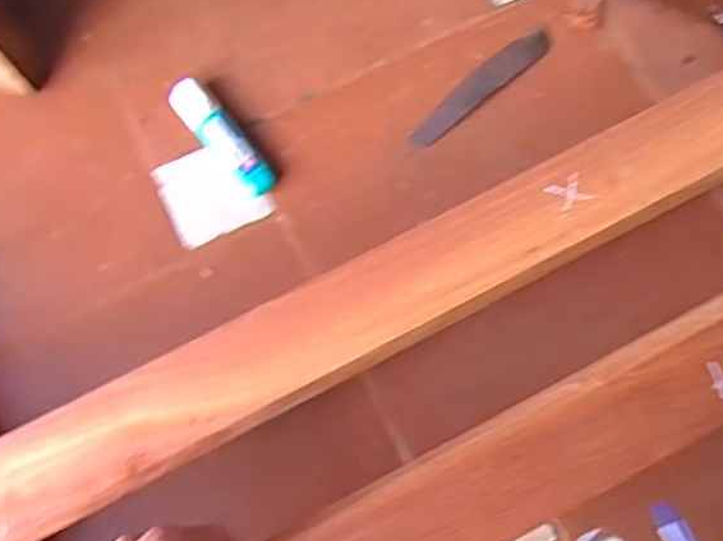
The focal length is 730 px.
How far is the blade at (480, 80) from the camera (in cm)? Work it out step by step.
Edge pixels: (409, 142), (548, 32)
True span ~ 13.8 cm
Span in the image = sqrt((548 - 409)**2 + (142 - 32)**2) = 177 px
Distance from the camera = focal length * true span / span in the image = 730 * 13.8 / 177 = 56.9 cm
